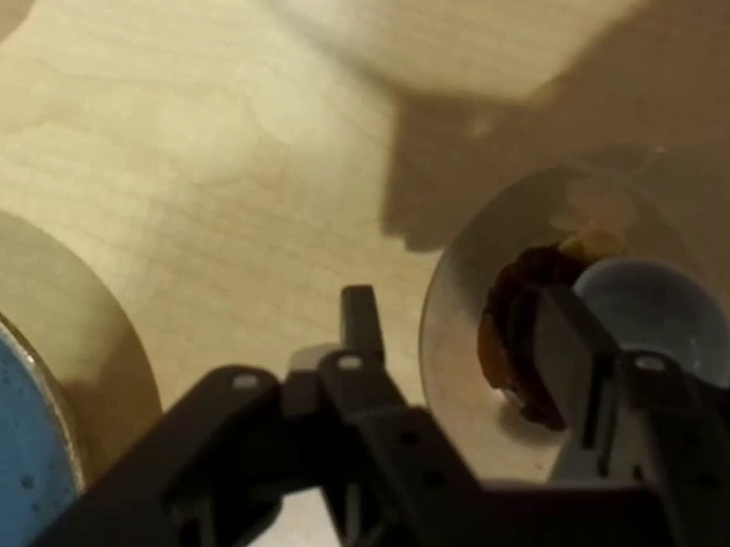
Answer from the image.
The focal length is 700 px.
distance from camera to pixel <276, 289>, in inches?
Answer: Approx. 9.1 inches.
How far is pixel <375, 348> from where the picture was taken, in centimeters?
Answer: Approx. 13.8 centimeters.
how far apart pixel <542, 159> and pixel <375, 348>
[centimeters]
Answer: Approx. 11.3 centimeters.
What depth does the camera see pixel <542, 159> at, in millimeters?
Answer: Approx. 222 millimeters.
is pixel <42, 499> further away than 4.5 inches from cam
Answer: Yes.
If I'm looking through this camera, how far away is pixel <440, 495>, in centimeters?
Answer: Approx. 8.7 centimeters.
